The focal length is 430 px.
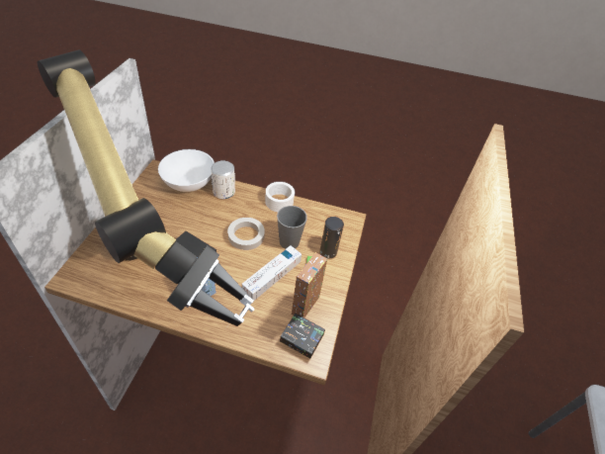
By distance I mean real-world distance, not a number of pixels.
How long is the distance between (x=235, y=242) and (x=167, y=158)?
415 millimetres

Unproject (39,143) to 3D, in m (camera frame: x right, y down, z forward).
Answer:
(-0.617, -0.194, 0.964)

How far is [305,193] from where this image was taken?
274.0 cm

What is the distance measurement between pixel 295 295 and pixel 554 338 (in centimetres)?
173.0

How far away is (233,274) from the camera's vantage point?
121.2 cm

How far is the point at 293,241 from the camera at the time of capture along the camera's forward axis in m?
1.255

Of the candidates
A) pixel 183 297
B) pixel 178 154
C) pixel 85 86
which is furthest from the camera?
pixel 178 154

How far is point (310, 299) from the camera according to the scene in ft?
3.621

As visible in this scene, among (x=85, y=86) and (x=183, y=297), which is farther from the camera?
(x=85, y=86)

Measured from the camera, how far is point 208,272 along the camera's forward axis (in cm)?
74.4

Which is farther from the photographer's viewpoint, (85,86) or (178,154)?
(178,154)

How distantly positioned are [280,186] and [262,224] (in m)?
0.153

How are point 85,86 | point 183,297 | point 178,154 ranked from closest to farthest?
point 183,297 < point 85,86 < point 178,154

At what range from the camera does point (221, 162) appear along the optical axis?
1.361 m

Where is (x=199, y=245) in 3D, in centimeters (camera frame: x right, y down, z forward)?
(-29.6, 5.4, 121.5)

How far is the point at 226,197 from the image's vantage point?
139.8 centimetres

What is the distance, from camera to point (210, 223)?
4.367 ft

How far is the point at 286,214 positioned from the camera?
4.152ft

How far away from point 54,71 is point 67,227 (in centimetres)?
46.4

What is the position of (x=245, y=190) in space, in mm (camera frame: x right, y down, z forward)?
(-195, -124, 1443)

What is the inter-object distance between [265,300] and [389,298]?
4.087 ft

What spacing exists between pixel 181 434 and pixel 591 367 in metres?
1.889
